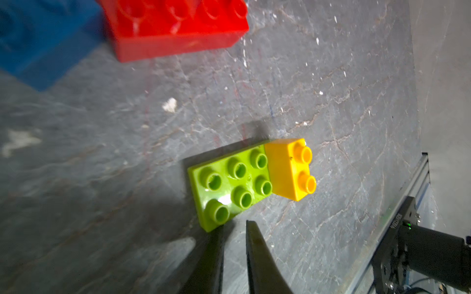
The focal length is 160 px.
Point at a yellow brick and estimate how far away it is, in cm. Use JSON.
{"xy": [288, 153], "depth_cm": 9.1}
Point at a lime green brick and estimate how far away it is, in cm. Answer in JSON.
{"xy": [231, 183], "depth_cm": 8.8}
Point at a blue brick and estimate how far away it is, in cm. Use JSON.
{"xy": [51, 32], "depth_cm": 4.8}
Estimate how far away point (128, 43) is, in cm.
6.0
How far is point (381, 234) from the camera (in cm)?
23.8
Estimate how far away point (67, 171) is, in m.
0.062
